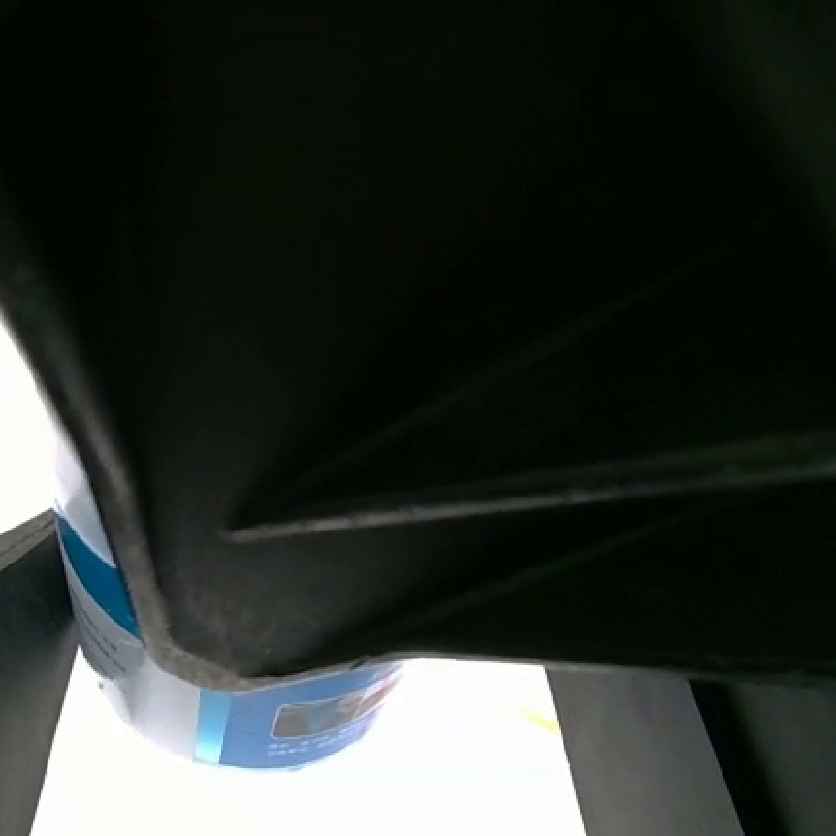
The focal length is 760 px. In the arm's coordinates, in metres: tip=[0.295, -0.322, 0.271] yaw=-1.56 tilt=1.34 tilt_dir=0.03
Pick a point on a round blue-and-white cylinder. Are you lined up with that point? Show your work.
Round blue-and-white cylinder: pixel (295, 724)
Where the gripper would land, going straight down: (386, 687)
Error right in the image ≈ 0.003 m
Error up in the image ≈ -0.040 m
Image right, in the arm's axes = (cos(yaw), sin(yaw)) = (cos(-1.56), sin(-1.56)) = (0.011, -1.000)
Image up, in the arm's axes = (-sin(yaw), cos(yaw)) = (1.000, 0.011)
Move = error right × image right + error up × image up = 0.003 × (0.011, -1.000) + (-0.040) × (1.000, 0.011) = (-0.040, -0.003) m
New position = tip + move = (0.295, -0.322) + (-0.040, -0.003) = (0.255, -0.325) m
Distance to move = √((-0.040)² + (-0.003)²) = 0.040 m
Lined up (within 0.02 m)? 0.040 ≥ 0.02, so no
